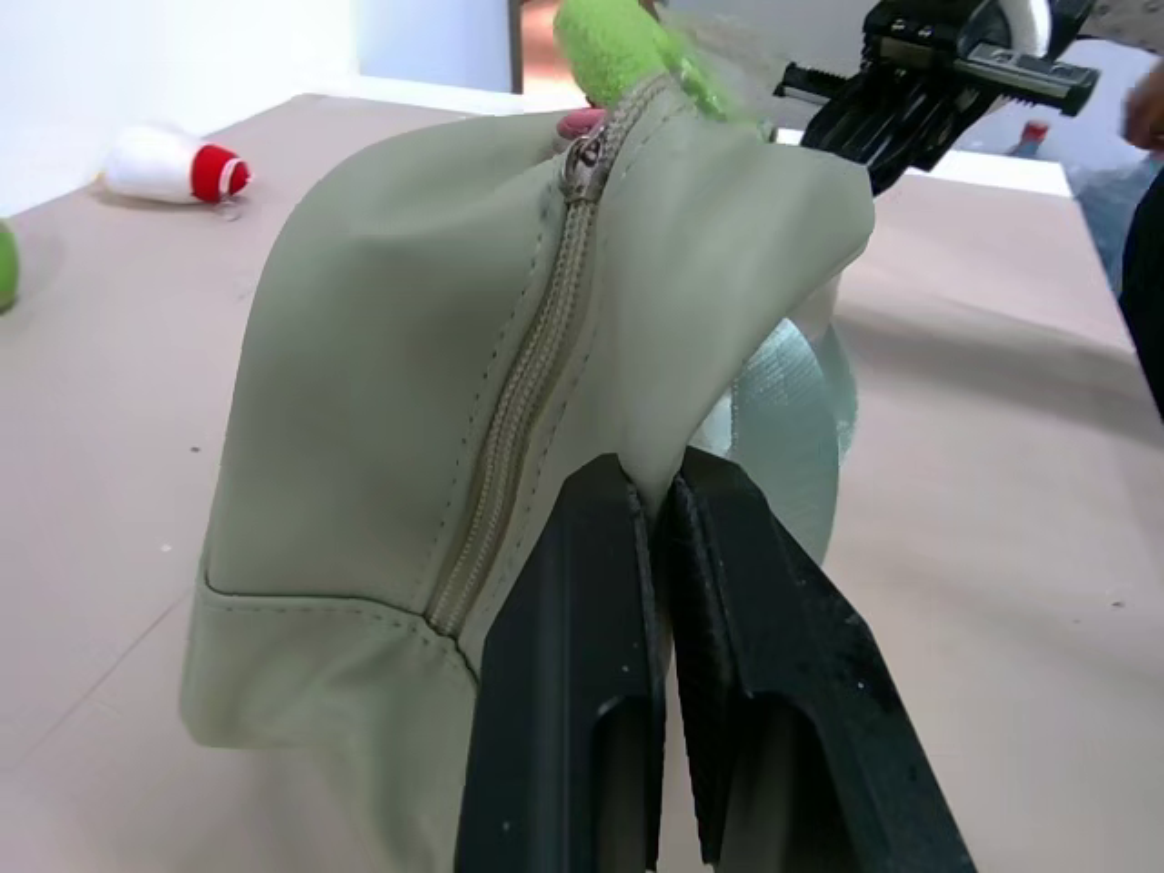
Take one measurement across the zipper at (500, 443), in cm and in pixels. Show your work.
Physical span: about 9.4 cm
Edges: (434, 629), (622, 101)
Span in pixels = sqrt((622 - 434)^2 + (629 - 101)^2) = 560 px
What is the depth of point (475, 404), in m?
0.113
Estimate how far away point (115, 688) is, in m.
0.246
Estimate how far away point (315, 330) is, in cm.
11.4
